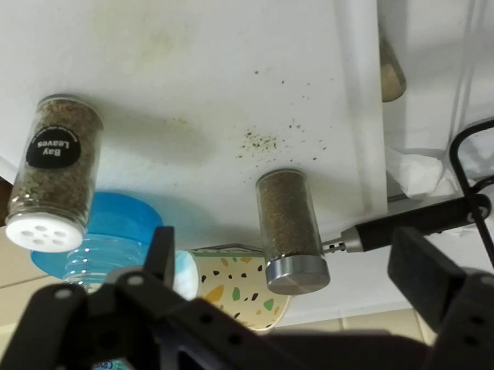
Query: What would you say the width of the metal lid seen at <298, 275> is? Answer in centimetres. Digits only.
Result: 4.3
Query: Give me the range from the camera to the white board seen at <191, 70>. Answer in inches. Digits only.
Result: 9.2
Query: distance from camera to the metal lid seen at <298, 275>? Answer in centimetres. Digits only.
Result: 27.4
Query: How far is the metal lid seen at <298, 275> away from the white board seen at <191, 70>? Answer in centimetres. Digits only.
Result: 15.1
